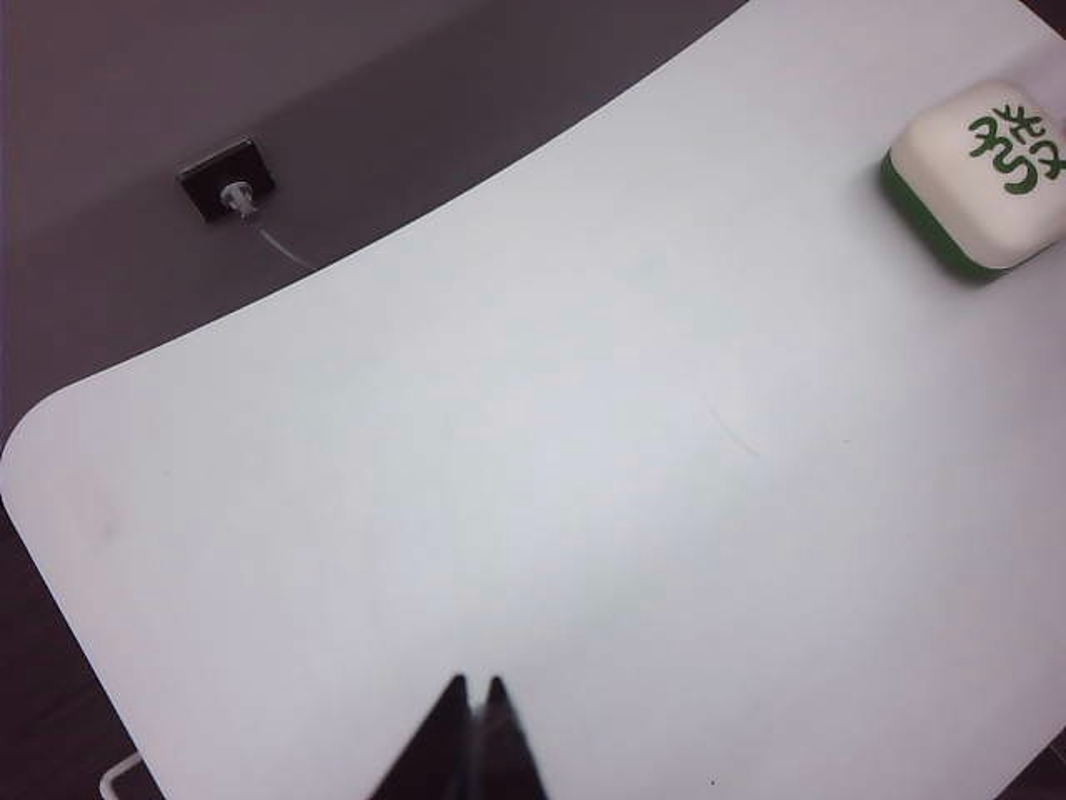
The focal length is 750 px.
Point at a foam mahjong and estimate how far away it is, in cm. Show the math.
Pixel: (983, 177)
Opposite edges: (939, 104), (1034, 255)
Apparent span = √((1034 − 939)² + (255 − 104)²) = 178 px
Actual span ≈ 10.4 cm
Distance = focal length × actual span ÷ apparent span = 750 × 10.4 ÷ 178 = 43.8 cm
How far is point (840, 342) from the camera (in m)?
0.453
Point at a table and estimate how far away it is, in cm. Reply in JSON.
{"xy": [548, 469], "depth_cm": 42.0}
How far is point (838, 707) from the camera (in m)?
0.385
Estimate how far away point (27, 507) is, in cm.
39.8
